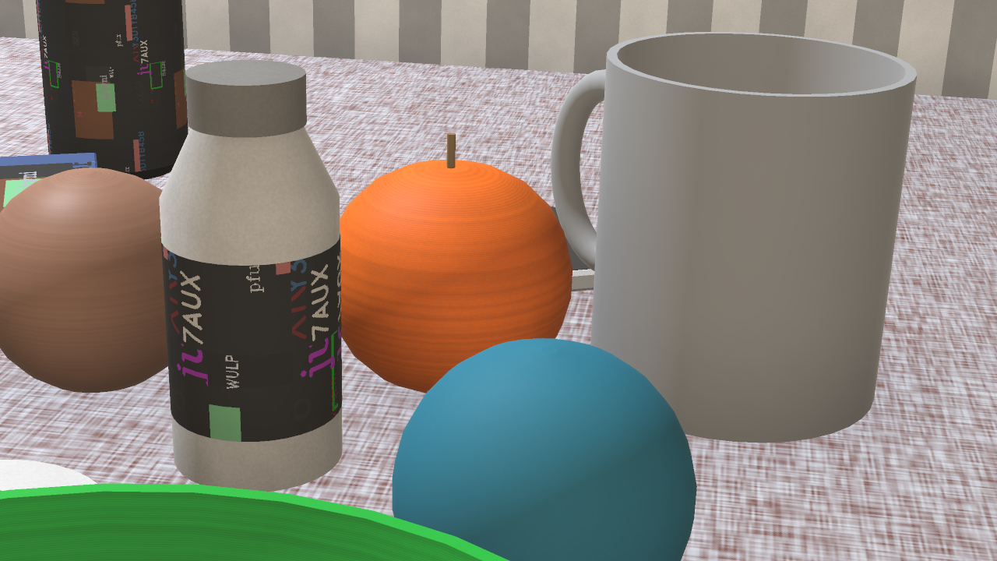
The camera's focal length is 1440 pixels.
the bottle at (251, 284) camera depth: 358 mm
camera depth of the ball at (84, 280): 395 mm
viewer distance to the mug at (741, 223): 392 mm
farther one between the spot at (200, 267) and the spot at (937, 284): The spot at (937, 284)
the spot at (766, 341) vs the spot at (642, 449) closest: The spot at (642, 449)
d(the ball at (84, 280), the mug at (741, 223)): 181 mm
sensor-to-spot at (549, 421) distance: 288 mm
